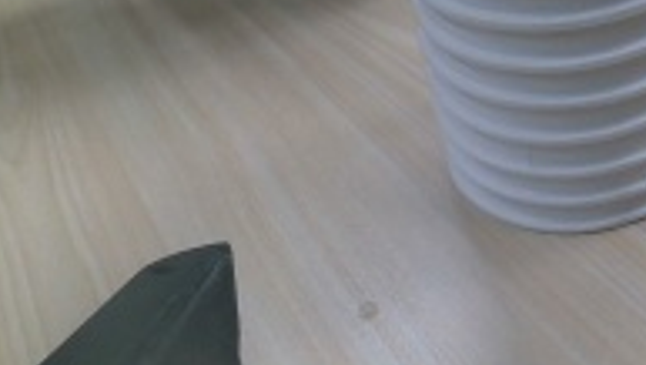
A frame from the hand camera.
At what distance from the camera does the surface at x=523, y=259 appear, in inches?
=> Approximately 8.2 inches.
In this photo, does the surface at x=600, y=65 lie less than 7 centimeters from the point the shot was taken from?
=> No.
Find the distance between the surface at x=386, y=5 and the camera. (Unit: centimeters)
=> Approximately 33.8 centimeters.
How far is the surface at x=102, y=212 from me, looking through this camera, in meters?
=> Approximately 0.283 meters.
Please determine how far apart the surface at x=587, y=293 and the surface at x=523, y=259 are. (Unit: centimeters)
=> Approximately 2.2 centimeters.
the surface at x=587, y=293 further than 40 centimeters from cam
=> No.
